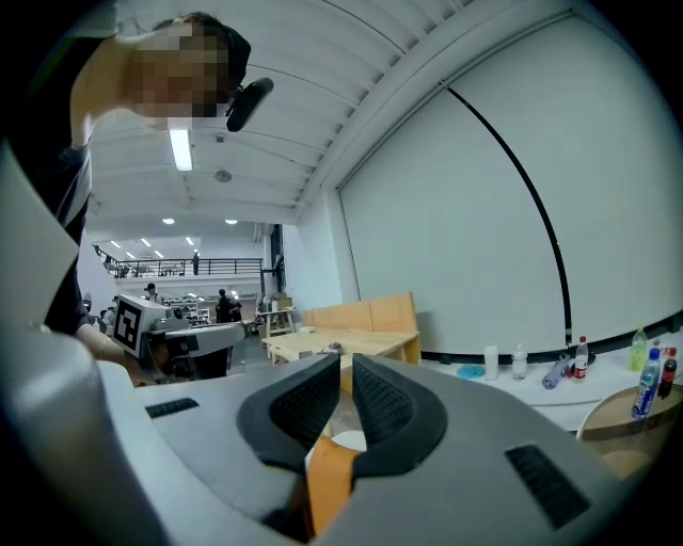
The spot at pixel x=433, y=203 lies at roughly 106cm from the camera.
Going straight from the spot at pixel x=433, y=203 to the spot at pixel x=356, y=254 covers 100cm.
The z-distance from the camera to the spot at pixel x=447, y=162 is 91cm.
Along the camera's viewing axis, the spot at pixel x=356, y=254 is 185cm out.
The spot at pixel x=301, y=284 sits 288cm from the camera.
